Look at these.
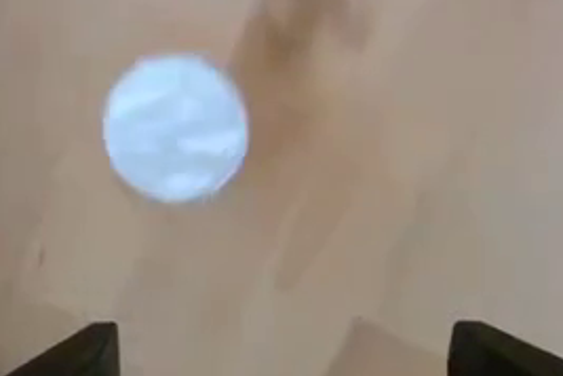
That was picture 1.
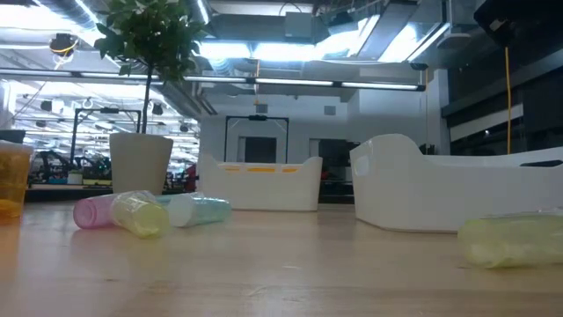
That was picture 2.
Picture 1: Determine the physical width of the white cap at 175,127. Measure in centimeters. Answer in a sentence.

The white cap at 175,127 is roughly 4.5 centimetres across.

